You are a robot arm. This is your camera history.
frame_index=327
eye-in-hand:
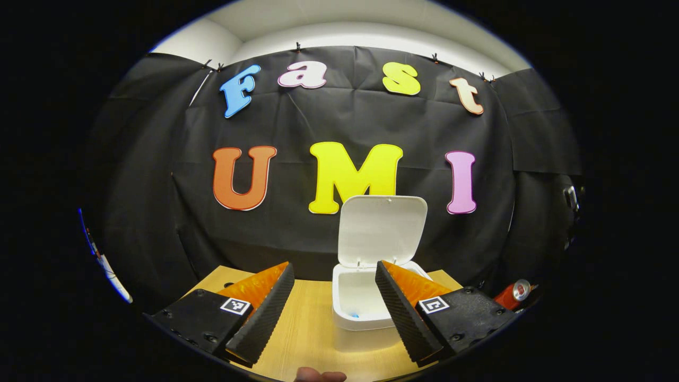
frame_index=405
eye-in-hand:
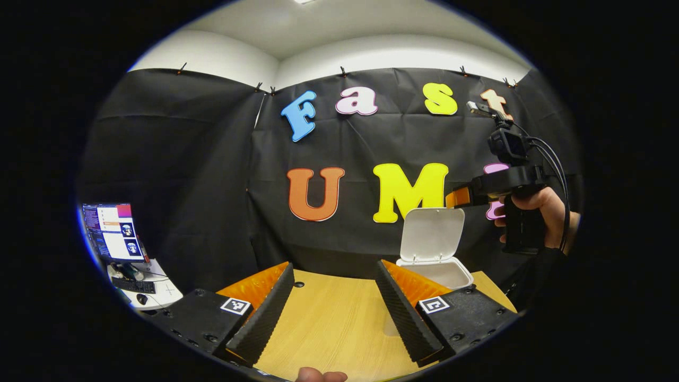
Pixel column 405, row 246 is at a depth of 42.6 centimetres.
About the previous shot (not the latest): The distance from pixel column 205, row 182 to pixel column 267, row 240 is 38.4 centimetres.
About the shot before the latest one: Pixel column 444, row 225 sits 59.3 centimetres from the camera.
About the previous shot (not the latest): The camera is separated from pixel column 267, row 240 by 60.9 centimetres.
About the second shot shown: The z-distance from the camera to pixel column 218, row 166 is 71.1 centimetres.
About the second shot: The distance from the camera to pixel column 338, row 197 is 77.9 centimetres.
